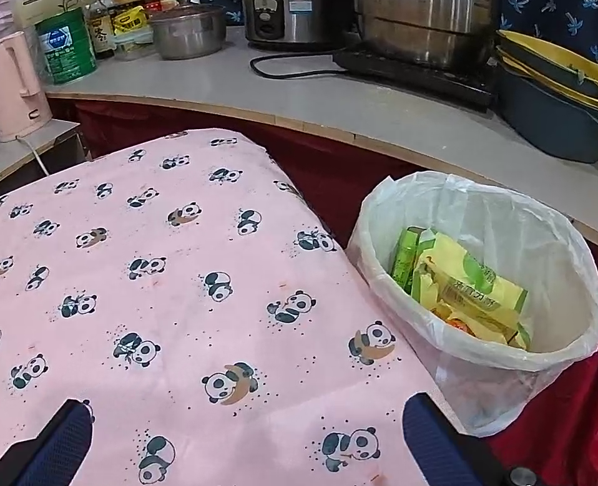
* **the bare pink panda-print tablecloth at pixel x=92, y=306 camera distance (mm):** 291
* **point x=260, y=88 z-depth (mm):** 592
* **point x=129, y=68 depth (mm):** 780
